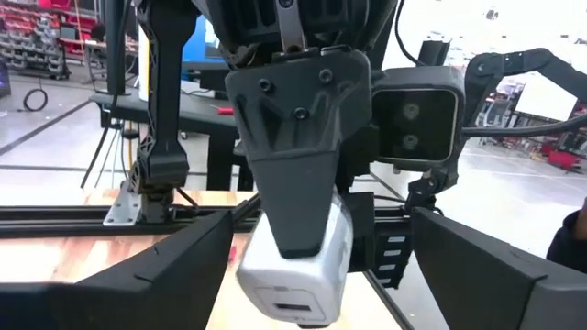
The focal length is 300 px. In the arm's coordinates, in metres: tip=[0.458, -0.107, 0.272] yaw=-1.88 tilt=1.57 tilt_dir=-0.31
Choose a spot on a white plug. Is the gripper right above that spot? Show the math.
White plug: pixel (292, 287)
Spot straight below the gripper: (323, 219)
Error right in the image ≈ -0.010 m
Error up in the image ≈ -0.034 m
Image right, in the arm's axes = (cos(yaw), sin(yaw)) = (cos(-1.88), sin(-1.88)) = (-0.304, -0.953)
Image up, in the arm's axes = (-sin(yaw), cos(yaw)) = (0.953, -0.304)
Move = error right · image right + error up · image up = -0.010 · (-0.304, -0.953) + (-0.034) · (0.953, -0.304) = (-0.029, 0.020) m
New position = tip + move = (0.458, -0.107) + (-0.029, 0.020) = (0.429, -0.087) m
Length of the move = √((-0.029)² + 0.020²) = 0.035 m
Lined up (within 0.02 m)? 0.035 ≥ 0.02, so no
